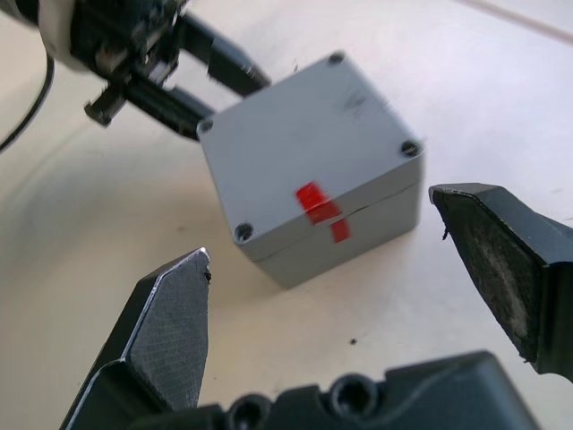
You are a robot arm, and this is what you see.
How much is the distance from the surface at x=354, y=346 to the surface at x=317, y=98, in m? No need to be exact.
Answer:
roughly 0.11 m
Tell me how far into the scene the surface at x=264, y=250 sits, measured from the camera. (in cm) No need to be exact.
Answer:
roughly 14 cm
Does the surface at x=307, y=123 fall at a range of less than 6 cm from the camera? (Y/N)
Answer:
N
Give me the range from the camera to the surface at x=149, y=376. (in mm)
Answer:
roughly 68 mm
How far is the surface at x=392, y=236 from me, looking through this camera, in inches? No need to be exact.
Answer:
roughly 7 in
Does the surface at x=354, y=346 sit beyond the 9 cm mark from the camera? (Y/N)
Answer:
Y
